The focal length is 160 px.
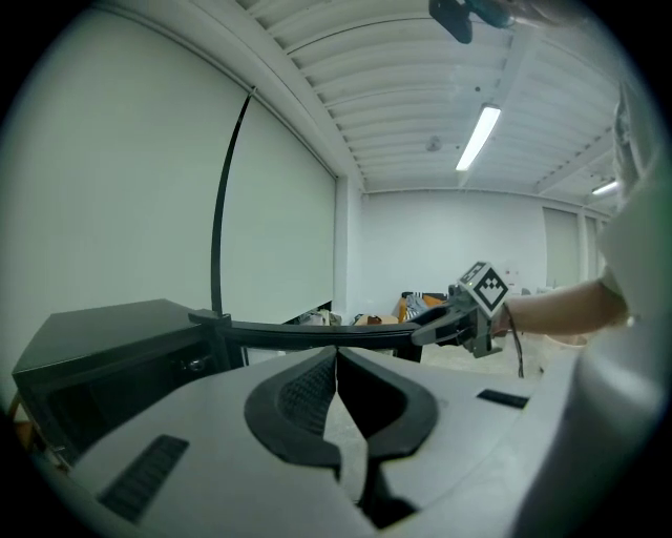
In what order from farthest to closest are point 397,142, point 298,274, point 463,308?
point 397,142
point 298,274
point 463,308

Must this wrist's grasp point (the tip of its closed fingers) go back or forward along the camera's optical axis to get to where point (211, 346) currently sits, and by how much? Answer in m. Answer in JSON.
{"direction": "forward", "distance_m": 0.152}

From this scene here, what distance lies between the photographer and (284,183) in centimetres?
134.9

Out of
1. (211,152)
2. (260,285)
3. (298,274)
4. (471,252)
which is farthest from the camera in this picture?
(471,252)

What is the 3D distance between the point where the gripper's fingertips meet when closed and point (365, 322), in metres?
1.97

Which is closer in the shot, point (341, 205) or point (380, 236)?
point (341, 205)

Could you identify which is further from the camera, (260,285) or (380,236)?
(380,236)

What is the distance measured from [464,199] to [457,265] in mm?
1396

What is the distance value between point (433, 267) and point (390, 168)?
208.6 cm

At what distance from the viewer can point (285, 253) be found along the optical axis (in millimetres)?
1433

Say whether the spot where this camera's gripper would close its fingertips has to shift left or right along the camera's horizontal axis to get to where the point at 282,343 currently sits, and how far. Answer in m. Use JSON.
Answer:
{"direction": "left", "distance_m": 0.091}

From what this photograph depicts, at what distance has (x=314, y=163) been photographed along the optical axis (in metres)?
1.81

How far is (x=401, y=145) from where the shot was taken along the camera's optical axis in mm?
1886

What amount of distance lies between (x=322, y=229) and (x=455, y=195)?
9.427 ft

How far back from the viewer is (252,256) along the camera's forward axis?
1091 millimetres

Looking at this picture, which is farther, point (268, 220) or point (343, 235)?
point (343, 235)

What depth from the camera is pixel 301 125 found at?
1297mm

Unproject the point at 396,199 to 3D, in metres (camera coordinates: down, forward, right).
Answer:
(-1.511, 3.099, 1.317)

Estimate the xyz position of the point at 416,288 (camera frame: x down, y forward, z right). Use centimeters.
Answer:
(38.4, 304.1, 167.9)

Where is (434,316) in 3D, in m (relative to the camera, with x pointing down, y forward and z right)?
(0.099, 0.294, 0.208)

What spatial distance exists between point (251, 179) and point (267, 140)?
1.450ft

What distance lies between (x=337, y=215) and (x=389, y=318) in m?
1.74

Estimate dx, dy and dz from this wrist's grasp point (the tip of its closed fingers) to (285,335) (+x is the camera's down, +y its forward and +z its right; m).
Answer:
(0.051, 0.125, -0.086)

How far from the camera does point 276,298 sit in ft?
4.41

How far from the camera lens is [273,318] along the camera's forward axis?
130.2cm

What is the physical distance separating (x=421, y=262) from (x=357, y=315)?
1682 mm

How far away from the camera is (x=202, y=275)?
77.0cm
